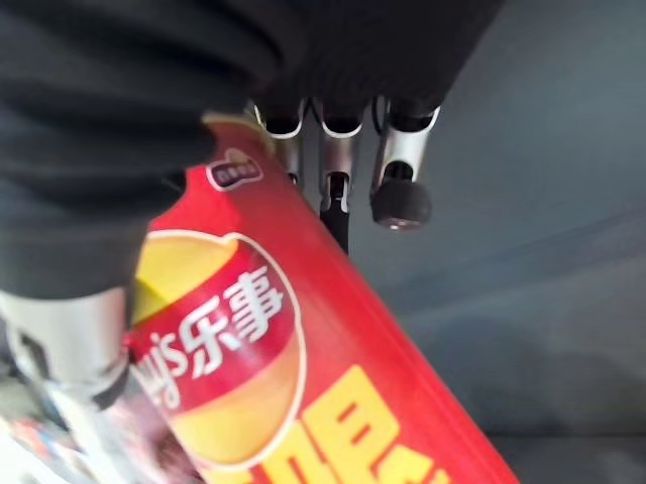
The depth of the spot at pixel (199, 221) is 0.075 metres.
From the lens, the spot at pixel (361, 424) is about 0.072 metres away.
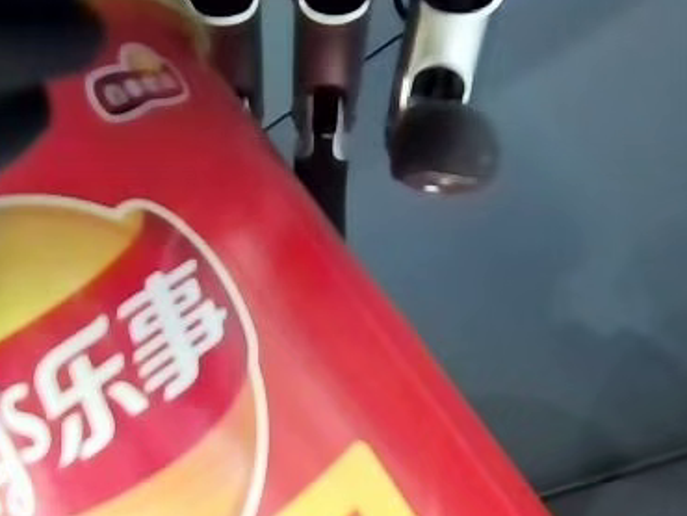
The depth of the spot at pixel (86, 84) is 0.073 metres.
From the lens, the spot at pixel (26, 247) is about 0.067 metres away.
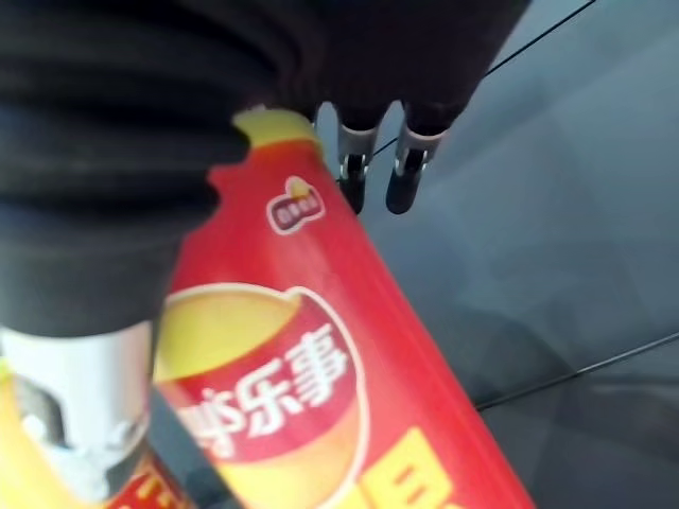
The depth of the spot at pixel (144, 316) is 0.060 metres.
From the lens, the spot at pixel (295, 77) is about 0.066 metres away.
